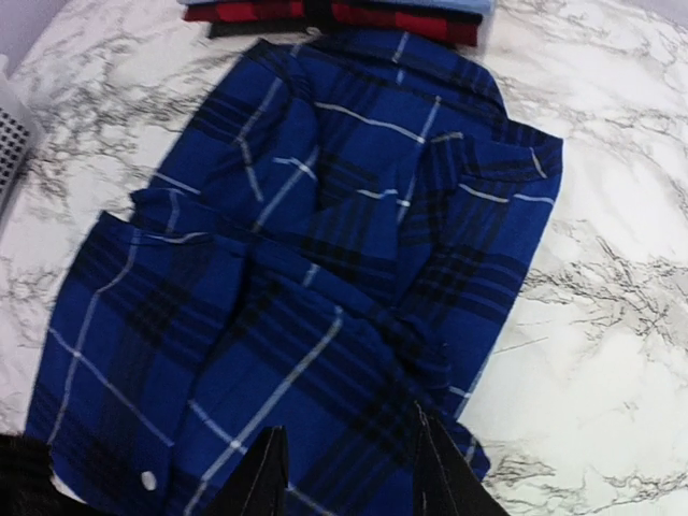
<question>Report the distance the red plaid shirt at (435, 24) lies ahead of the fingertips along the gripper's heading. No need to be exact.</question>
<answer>About 22 centimeters.</answer>
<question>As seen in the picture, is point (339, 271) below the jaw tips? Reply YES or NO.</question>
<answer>NO.</answer>
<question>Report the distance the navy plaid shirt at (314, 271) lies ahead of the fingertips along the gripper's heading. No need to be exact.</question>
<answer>About 11 centimeters.</answer>
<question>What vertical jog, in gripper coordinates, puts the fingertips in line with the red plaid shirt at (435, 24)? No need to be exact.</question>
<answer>Up 14 centimeters.</answer>
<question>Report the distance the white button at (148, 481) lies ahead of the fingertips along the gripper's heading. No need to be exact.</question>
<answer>About 4 centimeters.</answer>
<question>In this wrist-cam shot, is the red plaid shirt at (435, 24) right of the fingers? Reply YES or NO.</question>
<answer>YES.</answer>
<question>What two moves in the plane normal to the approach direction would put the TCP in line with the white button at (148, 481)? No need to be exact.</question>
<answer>Left 11 centimeters, then down 11 centimeters.</answer>
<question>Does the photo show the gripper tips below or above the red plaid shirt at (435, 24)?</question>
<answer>Below.</answer>
